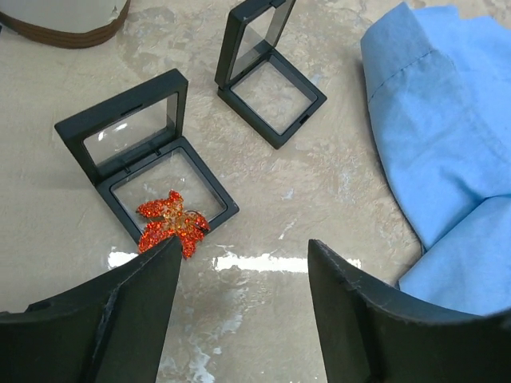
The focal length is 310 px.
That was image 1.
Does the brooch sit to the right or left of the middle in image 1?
Left.
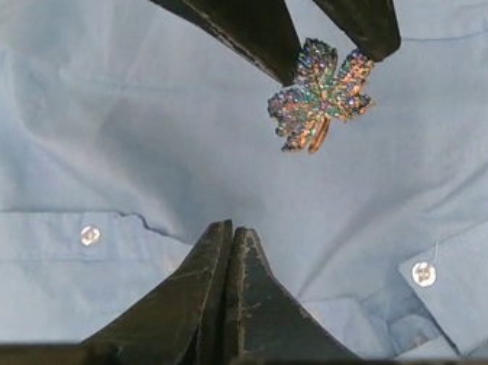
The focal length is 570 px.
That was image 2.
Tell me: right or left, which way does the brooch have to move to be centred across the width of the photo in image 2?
Left.
